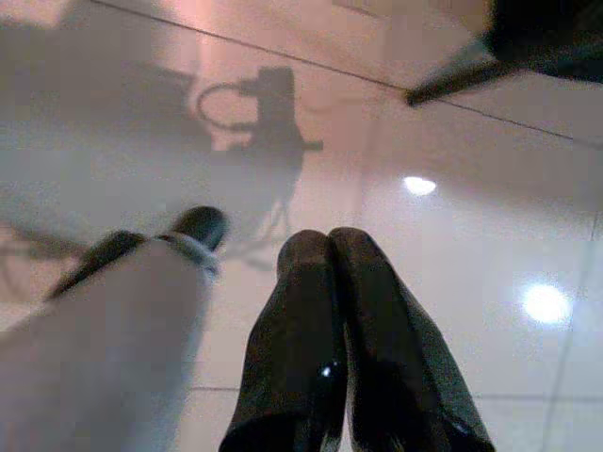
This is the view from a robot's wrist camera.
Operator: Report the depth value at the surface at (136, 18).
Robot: 55.6 centimetres.
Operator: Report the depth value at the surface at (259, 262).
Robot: 65.5 centimetres.
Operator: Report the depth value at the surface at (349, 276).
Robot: 7.5 centimetres.
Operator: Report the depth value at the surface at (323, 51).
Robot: 63.2 centimetres.
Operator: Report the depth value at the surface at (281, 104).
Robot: 62.2 centimetres.
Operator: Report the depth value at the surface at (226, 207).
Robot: 62.3 centimetres.
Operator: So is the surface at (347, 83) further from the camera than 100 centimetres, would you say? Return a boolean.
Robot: False
